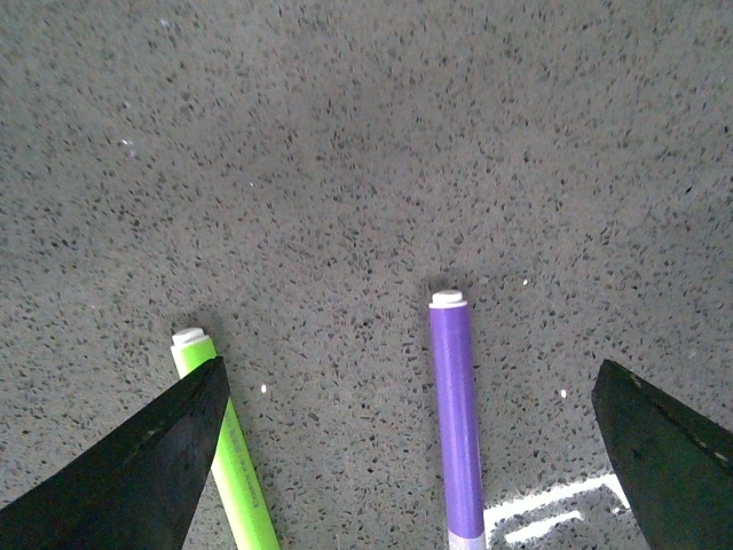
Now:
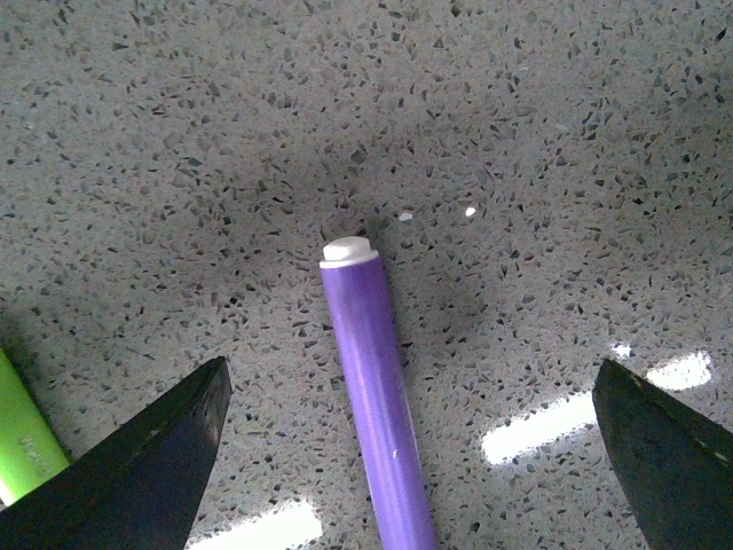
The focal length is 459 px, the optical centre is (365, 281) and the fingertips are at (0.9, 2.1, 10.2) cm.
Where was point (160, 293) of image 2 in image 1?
[318, 314]
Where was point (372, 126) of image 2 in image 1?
[468, 222]
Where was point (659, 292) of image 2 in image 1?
[647, 349]
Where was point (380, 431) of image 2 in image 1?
[458, 420]
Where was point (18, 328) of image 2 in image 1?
[221, 326]
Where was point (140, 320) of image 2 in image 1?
[302, 330]
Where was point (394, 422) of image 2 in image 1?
[468, 415]
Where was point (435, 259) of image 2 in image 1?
[500, 311]
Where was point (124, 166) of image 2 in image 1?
[310, 229]
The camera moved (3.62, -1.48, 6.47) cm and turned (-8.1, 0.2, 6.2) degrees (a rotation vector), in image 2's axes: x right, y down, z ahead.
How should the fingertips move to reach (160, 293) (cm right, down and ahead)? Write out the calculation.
Match in image 1: (318, 314)
Lens distortion: small
Corrected for the turn = (318, 314) rotated by (8.1, -0.2, -6.2) degrees = (317, 254)
Parallax in x = 317 - 160 = 157 px
Pixels from centre = 317 - 365 = -48 px
Depth = (focal length * move right - pixels from centre * move ahead) / parallax = (459 * 3.62 - (-48) * 6.47) / 157 = (1661.58 - (-310.56)) / 157 = 1972.14 / 157 = 12.6 cm
Right of the camera = (x - centre x) * depth / focal length = (160 - 365) * 12.6 / 459 = -5.6 cm
Down from the camera = (y - centre y) * depth / focal length = (293 - 281) * 12.6 / 459 = 0.3 cm
From the fingertips = (right, down, depth) - fingertips = (-5.6, 0.3, 12.6) - (0.9, 2.1, 10.2) = (-6.5, -1.8, 2.4) cm
Between the fingers? no
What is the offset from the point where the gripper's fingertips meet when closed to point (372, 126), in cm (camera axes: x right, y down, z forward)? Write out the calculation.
Match in image 1: (468, 222)
Lens distortion: small
Corrected for the turn = (468, 222) rotated by (8.1, -0.2, -6.2) degrees = (459, 143)
Parallax in x = 459 - 372 = 87 px
Pixels from centre = 459 - 365 = 94 px
Depth = (focal length * move right - pixels from centre * move ahead) / parallax = (459 * 3.62 - 94 * 6.47) / 87 = (1661.58 - 608.18) / 87 = 1053.4 / 87 = 12.1 cm
Right of the camera = (x - centre x) * depth / focal length = (372 - 365) * 12.1 / 459 = 0.2 cm
Down from the camera = (y - centre y) * depth / focal length = (126 - 281) * 12.1 / 459 = -4.1 cm
From the fingertips = (right, down, depth) - fingertips = (0.2, -4.1, 12.1) - (0.9, 2.1, 10.2) = (-0.7, -6.2, 1.9) cm
Between the fingers? no
